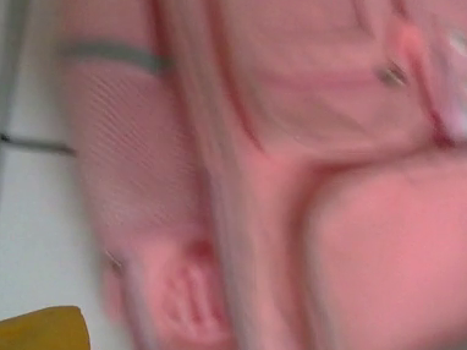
fingers to the blurred student bag at [367, 178] forward along the tool axis - 13.4 cm
the blurred student bag at [367, 178] left or right of hand - right
